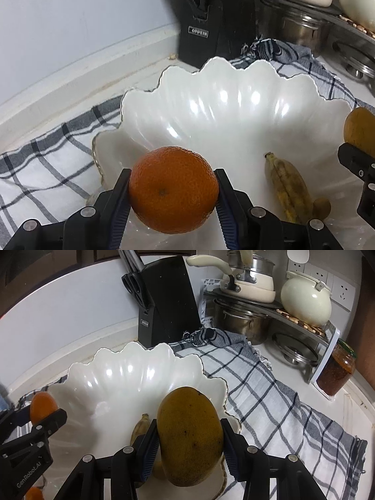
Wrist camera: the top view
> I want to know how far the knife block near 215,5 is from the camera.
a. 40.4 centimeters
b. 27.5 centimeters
b
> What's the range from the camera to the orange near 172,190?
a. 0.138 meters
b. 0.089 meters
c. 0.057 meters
b
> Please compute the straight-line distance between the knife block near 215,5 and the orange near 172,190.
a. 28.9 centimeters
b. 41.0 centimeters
a
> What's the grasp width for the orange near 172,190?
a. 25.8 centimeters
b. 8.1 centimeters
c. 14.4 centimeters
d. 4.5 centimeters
d
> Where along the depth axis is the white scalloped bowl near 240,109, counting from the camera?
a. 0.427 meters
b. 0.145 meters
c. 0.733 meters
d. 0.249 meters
d
